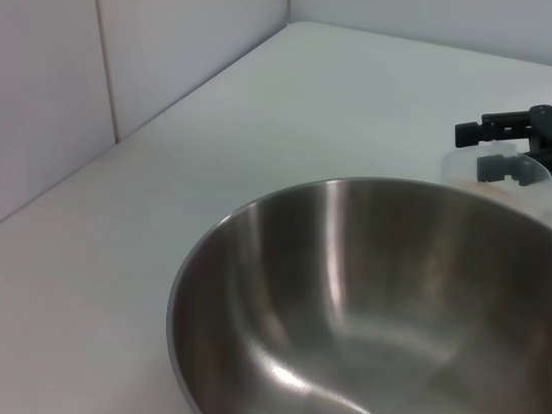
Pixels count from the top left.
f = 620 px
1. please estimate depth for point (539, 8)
about 72.3 centimetres
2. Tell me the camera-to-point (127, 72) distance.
about 56.6 centimetres
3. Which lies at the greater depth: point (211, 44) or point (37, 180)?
point (211, 44)
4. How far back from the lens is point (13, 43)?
about 44.4 centimetres
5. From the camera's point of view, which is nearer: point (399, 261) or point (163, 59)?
point (399, 261)
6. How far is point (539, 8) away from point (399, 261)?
about 48.3 centimetres
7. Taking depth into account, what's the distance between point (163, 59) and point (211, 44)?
about 8.9 centimetres
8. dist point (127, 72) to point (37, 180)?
about 13.4 centimetres
